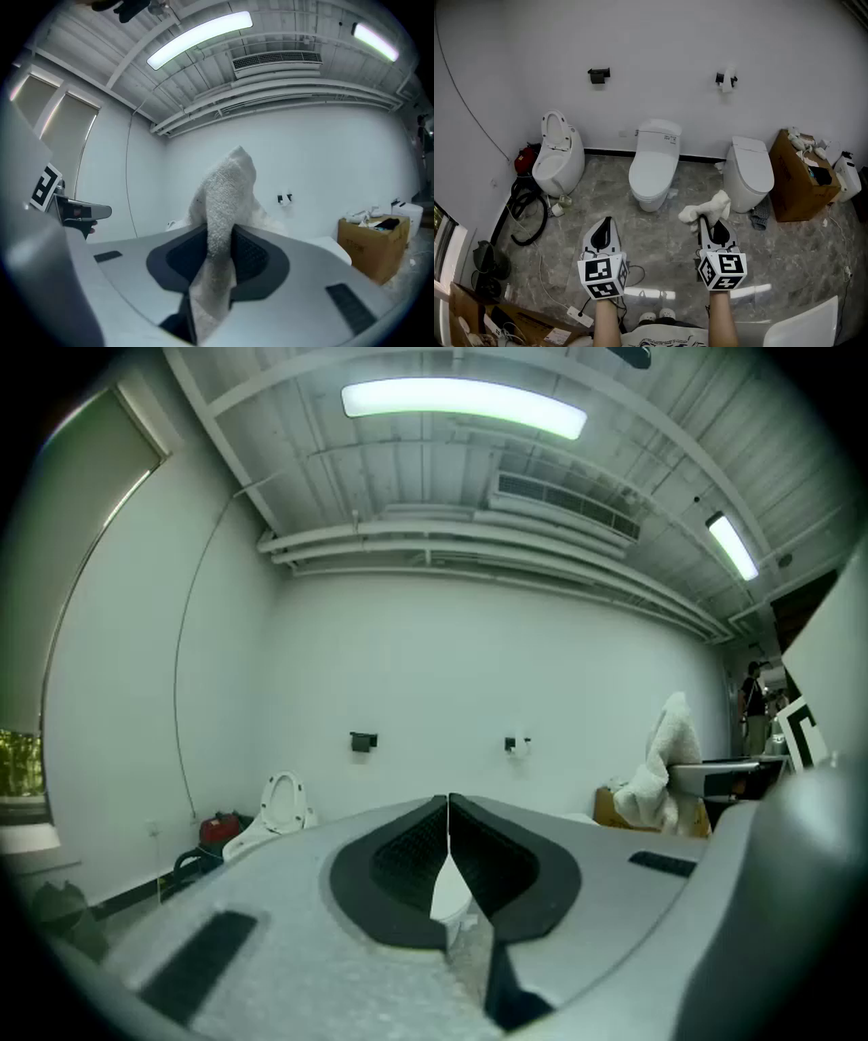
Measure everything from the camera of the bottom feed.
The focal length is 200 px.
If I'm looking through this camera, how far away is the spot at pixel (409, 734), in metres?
1.476m
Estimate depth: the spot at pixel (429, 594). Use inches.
65.9in
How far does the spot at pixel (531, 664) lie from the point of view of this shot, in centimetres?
160.5cm
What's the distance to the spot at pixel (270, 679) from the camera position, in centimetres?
149.0cm
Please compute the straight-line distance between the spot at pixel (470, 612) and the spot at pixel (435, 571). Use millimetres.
488mm
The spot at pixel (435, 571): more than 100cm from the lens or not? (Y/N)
Y
